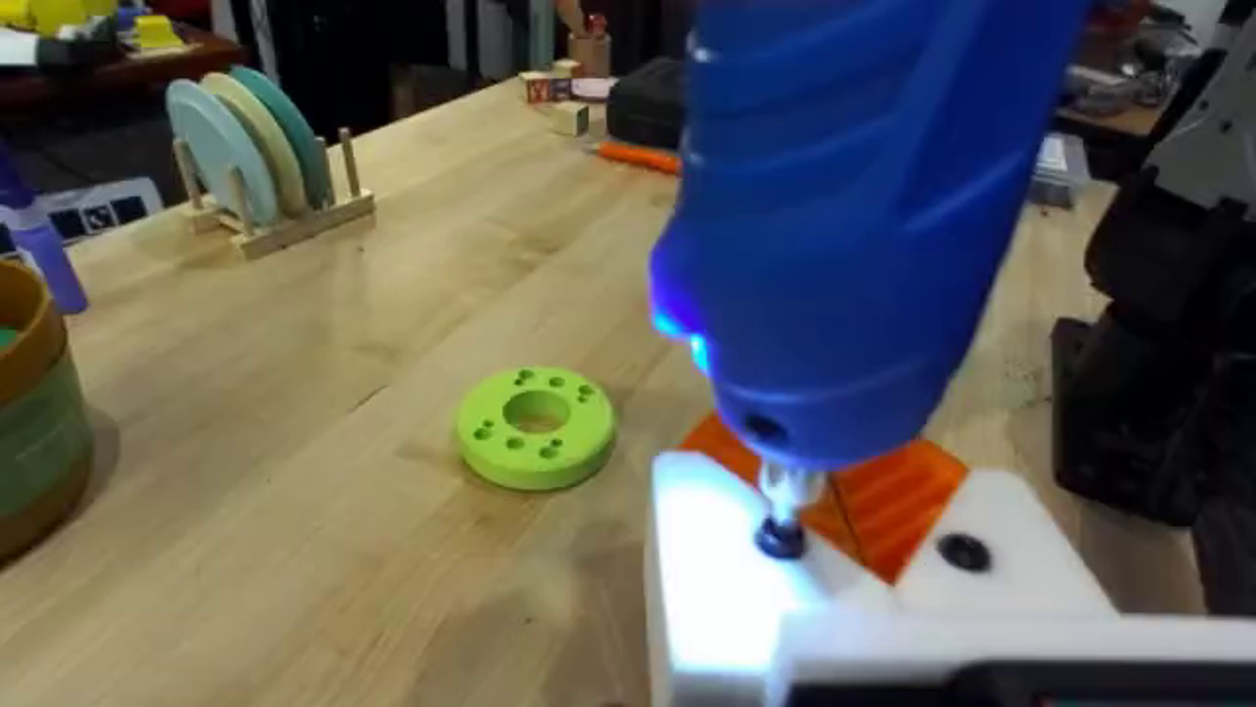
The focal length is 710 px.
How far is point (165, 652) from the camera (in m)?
0.294
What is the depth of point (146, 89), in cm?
155.8
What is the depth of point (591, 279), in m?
0.567
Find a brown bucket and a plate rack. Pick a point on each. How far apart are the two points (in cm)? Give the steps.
Brown bucket: at (30, 425), depth ~ 31.0 cm
Plate rack: at (299, 230), depth ~ 58.4 cm
Difference across the image ~ 13.4 cm
Depth difference = 58.4 - 31.0 = 27.4 cm
Total distance = sqrt(difference across the image**2 + depth difference**2) = sqrt(13.4**2 + 27.4**2) = 30.5 cm
